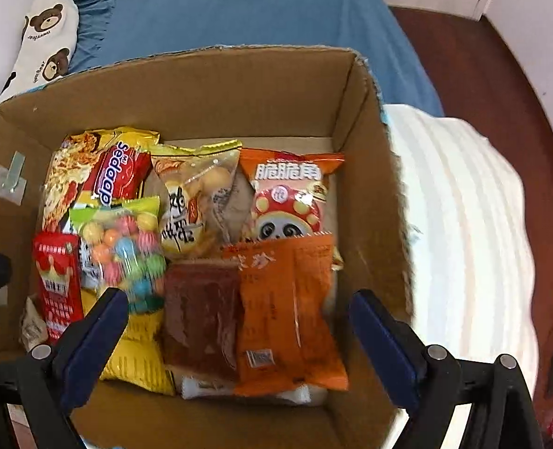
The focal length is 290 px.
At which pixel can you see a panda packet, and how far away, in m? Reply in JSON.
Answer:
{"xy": [289, 197], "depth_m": 0.197}

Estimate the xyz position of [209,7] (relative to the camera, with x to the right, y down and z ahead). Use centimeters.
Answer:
(-20.6, -74.6, 77.0)

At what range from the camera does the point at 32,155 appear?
227mm

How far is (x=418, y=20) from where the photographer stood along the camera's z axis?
1266mm

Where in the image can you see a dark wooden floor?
(520, 89)

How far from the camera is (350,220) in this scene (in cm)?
21.0

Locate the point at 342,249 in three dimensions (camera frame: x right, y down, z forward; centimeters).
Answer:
(5.1, 1.9, 22.2)

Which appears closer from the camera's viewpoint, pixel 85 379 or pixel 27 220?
pixel 85 379

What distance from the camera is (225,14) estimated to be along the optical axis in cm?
75.5

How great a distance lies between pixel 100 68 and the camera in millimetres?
160

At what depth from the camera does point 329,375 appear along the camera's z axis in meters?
0.173

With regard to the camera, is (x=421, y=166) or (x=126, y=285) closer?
(x=126, y=285)

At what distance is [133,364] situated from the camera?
0.613ft

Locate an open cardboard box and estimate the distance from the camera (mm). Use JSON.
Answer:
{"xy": [375, 192], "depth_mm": 168}

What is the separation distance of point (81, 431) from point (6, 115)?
0.285 metres

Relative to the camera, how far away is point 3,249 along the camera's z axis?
19.1cm

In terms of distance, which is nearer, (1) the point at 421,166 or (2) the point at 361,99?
(2) the point at 361,99

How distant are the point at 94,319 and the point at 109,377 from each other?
0.572ft

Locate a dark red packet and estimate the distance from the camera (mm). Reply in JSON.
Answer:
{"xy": [202, 323], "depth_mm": 185}

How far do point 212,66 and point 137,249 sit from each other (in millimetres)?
142

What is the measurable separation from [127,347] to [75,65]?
108.9 cm

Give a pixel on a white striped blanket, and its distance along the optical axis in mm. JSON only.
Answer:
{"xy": [473, 220], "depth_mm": 240}

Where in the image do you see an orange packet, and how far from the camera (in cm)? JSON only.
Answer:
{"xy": [287, 313], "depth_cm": 18.0}
